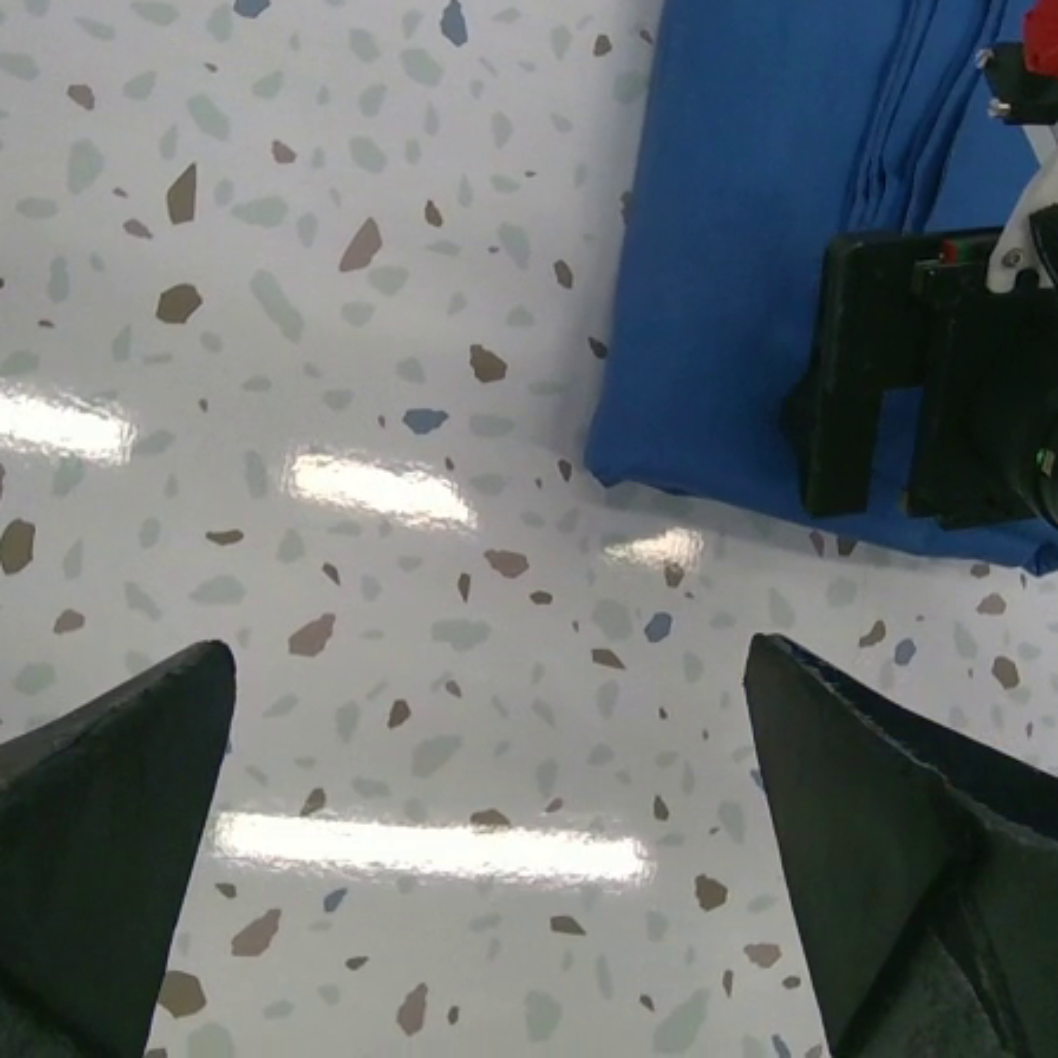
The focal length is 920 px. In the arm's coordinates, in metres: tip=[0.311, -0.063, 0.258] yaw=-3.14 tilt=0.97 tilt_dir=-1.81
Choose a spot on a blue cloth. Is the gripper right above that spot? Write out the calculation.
Blue cloth: pixel (818, 102)
Going straight down, the gripper lands at: (317, 605)
Error right in the image ≈ 0.197 m
Error up in the image ≈ 0.218 m
Image right, in the arm's axes = (cos(yaw), sin(yaw)) = (cos(-3.14), sin(-3.14)) = (-1.000, -0.002)
Image up, in the arm's axes = (-sin(yaw), cos(yaw)) = (0.002, -1.000)
Move = error right * image right + error up * image up = 0.197 * (-1.000, -0.002) + 0.218 * (0.002, -1.000) = (-0.197, -0.218) m
New position = tip + move = (0.311, -0.063) + (-0.197, -0.218) = (0.114, -0.281) m
Distance to move = sqrt((-0.197)^2 + (-0.218)^2) = 0.294 m
Lined up (within 0.02 m)? 0.294 >= 0.02, so no
